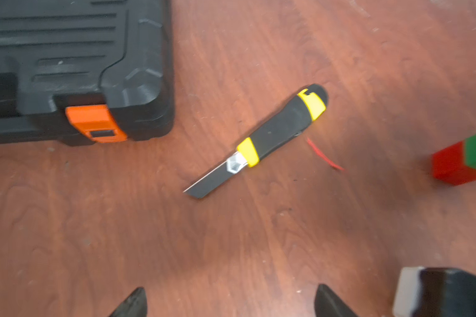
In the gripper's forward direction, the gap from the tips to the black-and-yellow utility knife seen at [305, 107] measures 20.6 cm.
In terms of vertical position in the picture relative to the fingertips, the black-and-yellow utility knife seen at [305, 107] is further up.
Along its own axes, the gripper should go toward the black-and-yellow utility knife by 8.9 cm right and 3.9 cm up.
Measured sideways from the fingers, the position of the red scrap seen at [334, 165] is 12.3 cm right.
